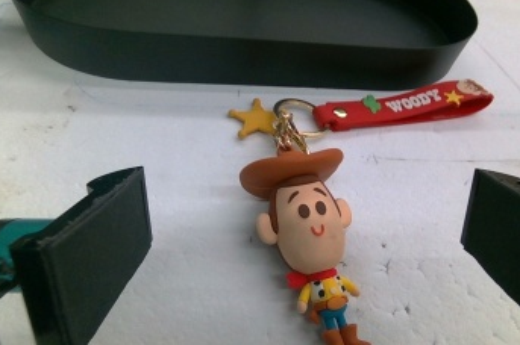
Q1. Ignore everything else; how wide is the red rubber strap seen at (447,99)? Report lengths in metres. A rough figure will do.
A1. about 0.02 metres

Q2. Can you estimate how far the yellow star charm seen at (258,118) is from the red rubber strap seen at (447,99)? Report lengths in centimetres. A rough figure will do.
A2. about 11 centimetres

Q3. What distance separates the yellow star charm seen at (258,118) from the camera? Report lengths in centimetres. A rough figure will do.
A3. about 17 centimetres

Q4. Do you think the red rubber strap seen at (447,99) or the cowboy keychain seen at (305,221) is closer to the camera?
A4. the cowboy keychain

